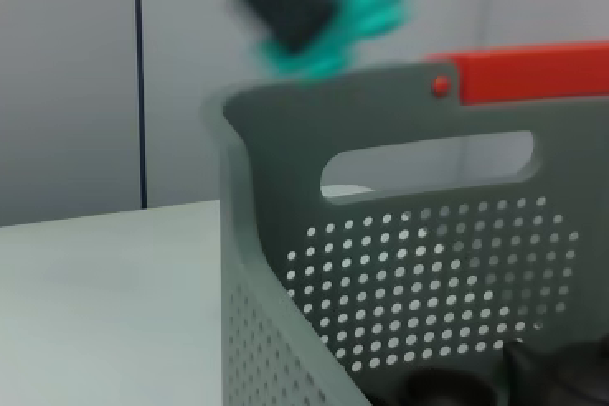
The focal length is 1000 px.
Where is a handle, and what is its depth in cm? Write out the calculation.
Location: (570, 73)
Edge pixels: (565, 43), (565, 96)
Size in the image = 96 - 43 = 53 px
Physical size ≈ 2.4 cm
Distance = focal length · physical size / size in the image = 1000 · 2.4 / 53 = 45.3 cm
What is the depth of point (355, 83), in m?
0.447
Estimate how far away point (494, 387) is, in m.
0.538
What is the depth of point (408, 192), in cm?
48.5
